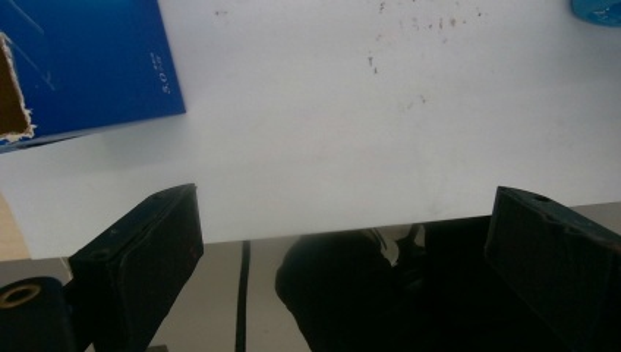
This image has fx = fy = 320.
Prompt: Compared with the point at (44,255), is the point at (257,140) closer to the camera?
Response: Yes.

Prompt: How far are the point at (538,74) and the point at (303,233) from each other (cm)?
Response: The vector from the point at (538,74) to the point at (303,233) has a length of 26.6 cm.

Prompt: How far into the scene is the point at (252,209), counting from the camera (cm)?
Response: The distance between the lens and the point at (252,209) is 33.4 cm.

